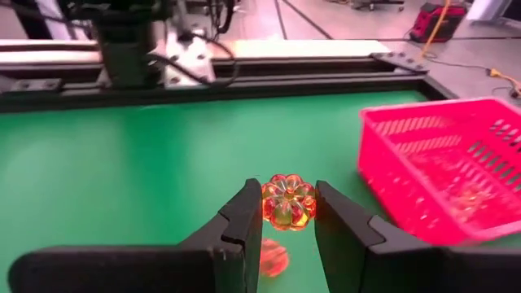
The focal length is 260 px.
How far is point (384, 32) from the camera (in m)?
3.148
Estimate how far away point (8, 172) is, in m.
0.201
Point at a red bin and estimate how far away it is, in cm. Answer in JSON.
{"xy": [444, 163], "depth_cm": 25.5}
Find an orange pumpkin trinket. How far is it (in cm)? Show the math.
Location: (288, 202)
Opposite edges: (288, 174), (288, 229)
Span in pixels = 229 - 174 = 55 px
Physical span: about 2.1 cm
Distance from the camera = focal length * physical span / span in pixels = 260 * 2.1 / 55 = 9.9 cm
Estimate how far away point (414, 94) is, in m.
0.352
